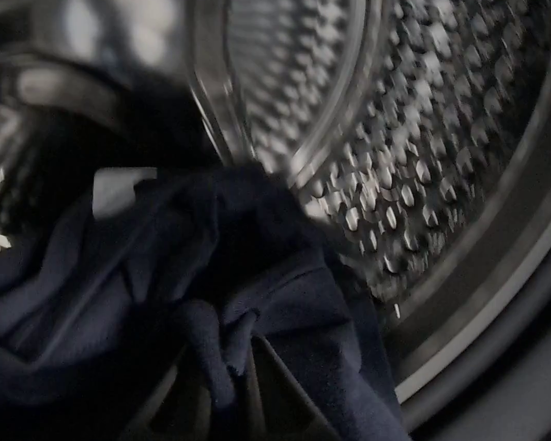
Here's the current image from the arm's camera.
Could you work out the distance between the surface at (208, 62) and the surface at (14, 3)?
Options: 129 millimeters | 60 millimeters
129 millimeters
Could you work out the distance between the surface at (223, 51) and the surface at (217, 59) (mm)?
7 millimeters
Could you work out the distance between the surface at (229, 109) and the surface at (32, 19)?
Options: 426 millimeters | 300 millimeters | 212 millimeters | 149 millimeters
149 millimeters
Is the surface at (32, 19) farther from the camera than the surface at (253, 96)?
Options: Yes | No
No
How far away from the viewer does the surface at (208, 62) sit?
Options: 251 millimeters | 158 millimeters
158 millimeters
